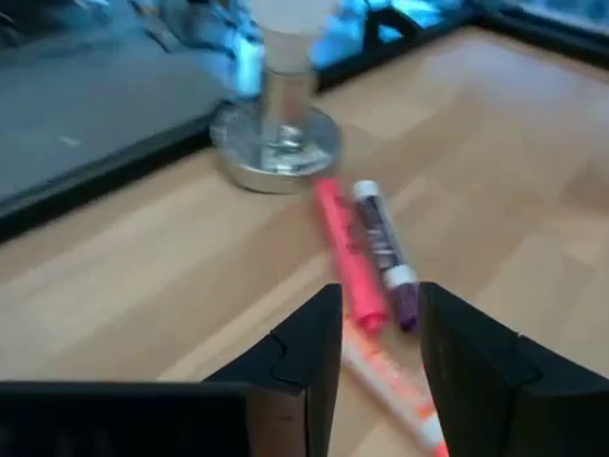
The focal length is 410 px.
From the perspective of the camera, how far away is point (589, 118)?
0.421 meters

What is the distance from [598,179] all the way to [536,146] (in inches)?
2.50

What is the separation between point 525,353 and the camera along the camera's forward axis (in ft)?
0.209

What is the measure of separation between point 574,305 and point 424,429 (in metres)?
0.139

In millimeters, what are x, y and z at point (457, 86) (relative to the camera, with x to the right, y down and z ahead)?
(181, -167, 470)

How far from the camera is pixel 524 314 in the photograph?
9.53 inches

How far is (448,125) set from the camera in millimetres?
406

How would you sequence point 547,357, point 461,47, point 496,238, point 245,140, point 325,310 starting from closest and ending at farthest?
1. point 547,357
2. point 325,310
3. point 496,238
4. point 245,140
5. point 461,47

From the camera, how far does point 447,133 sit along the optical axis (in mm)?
394

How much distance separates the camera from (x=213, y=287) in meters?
0.260

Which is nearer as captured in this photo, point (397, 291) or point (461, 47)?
point (397, 291)

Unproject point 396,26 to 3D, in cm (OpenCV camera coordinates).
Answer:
(12.6, -27.6, 55.0)

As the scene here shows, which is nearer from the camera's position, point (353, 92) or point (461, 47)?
point (353, 92)

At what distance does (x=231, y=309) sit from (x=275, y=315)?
2.7 cm

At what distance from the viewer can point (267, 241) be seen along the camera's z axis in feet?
0.945

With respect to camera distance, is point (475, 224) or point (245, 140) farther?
point (245, 140)

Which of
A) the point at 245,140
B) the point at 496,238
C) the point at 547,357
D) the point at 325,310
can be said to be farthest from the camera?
the point at 245,140

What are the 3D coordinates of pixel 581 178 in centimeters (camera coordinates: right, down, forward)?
(24.8, -4.5, 34.4)

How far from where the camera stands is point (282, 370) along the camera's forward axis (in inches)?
2.48

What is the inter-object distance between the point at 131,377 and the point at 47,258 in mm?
113

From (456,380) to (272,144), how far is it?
27.6 cm

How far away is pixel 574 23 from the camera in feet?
1.946

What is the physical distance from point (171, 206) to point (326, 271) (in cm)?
13.0
